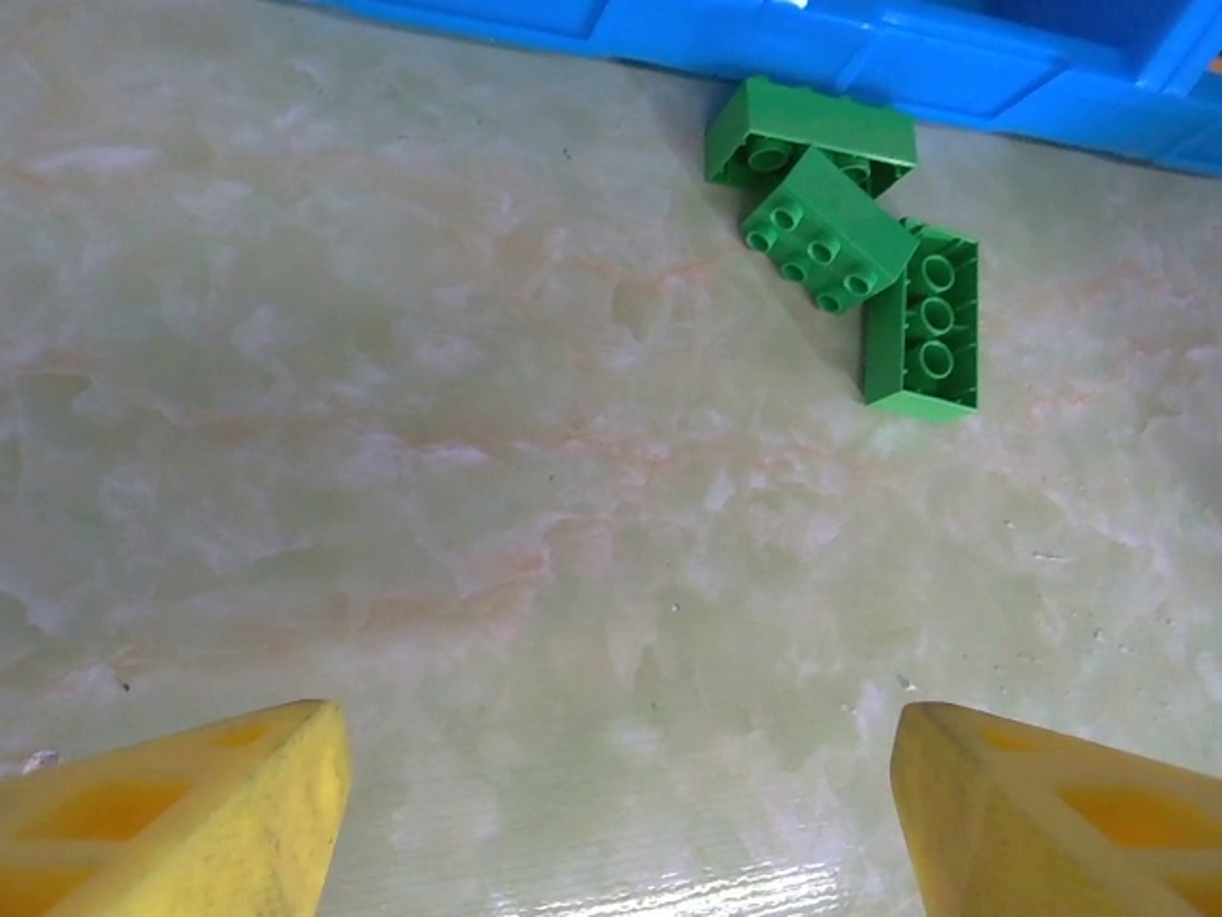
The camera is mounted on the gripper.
The direct distance between the green lego at (923, 323) and the long green plastic brick at (770, 123) works out to 3 inches.
Lengthwise, the green lego at (923, 323) comes in at around 3 inches.
